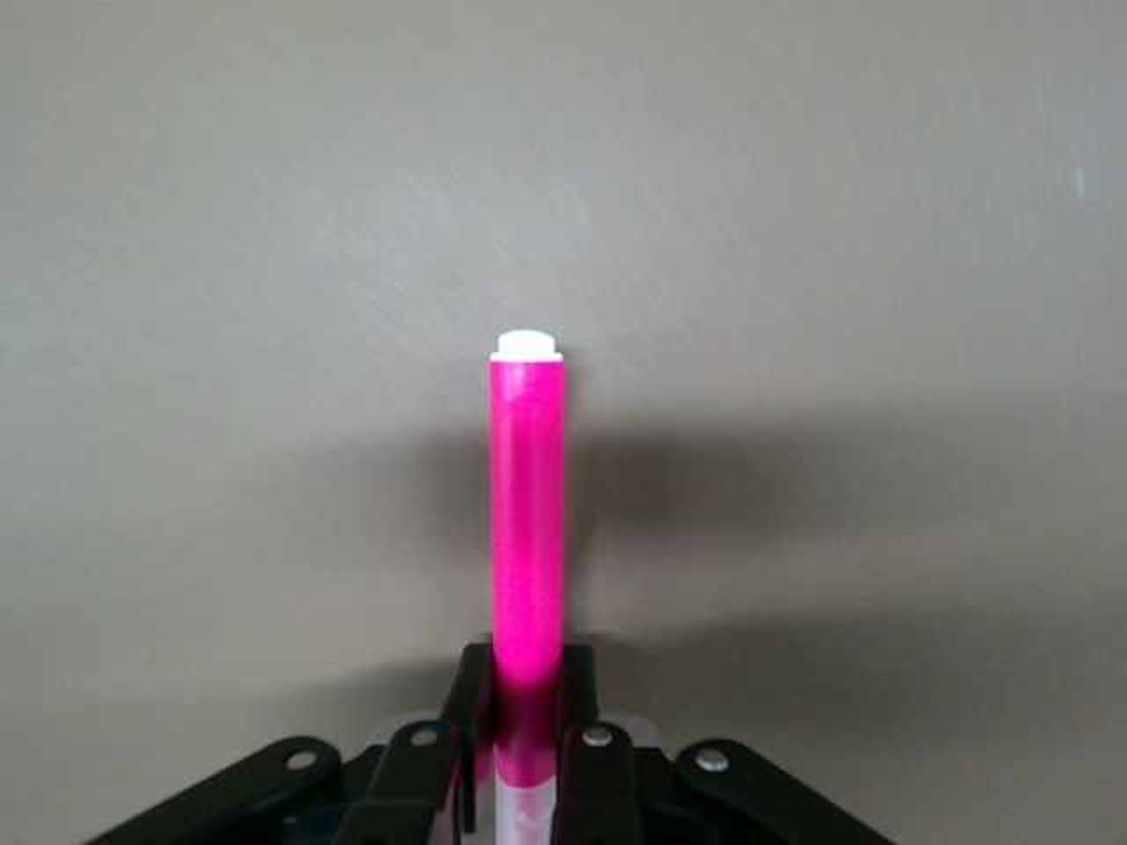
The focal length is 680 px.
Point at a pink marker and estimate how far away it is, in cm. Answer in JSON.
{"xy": [525, 365], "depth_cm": 13.0}
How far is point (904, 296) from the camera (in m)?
0.152
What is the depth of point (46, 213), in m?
0.155
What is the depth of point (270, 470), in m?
0.159
